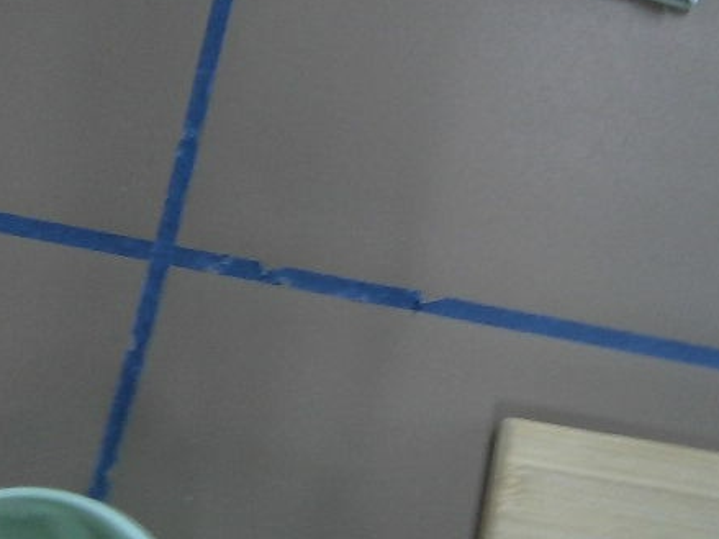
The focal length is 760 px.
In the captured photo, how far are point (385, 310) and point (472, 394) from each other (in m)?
0.058

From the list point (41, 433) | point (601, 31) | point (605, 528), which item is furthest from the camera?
point (601, 31)

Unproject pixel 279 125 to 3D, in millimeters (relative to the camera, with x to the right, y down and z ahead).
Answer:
(-40, -73, 383)

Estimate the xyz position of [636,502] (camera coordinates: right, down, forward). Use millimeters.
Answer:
(125, 105, 339)

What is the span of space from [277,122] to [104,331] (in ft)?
0.433

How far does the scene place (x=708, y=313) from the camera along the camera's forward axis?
366 millimetres

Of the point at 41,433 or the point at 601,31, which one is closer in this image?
the point at 41,433

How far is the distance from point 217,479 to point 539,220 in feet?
0.651

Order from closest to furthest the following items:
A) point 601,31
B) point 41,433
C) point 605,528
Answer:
point 605,528
point 41,433
point 601,31

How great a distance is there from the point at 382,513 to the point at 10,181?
9.49 inches

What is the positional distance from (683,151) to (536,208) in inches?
3.28

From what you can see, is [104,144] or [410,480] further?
[104,144]

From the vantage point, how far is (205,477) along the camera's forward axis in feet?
1.178

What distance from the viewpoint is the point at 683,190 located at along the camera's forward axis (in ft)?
1.232

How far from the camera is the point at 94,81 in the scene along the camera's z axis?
38.7 cm

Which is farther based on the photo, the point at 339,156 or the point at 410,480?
the point at 339,156

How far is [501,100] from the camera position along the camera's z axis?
384mm

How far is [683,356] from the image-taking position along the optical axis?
1.192 ft

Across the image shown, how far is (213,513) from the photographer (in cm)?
35.6

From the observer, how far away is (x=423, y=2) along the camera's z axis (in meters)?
0.392

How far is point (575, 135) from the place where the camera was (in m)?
0.381

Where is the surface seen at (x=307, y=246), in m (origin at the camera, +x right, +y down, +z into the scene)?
(-0.026, -0.011, 0.374)

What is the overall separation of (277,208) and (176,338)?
0.079m
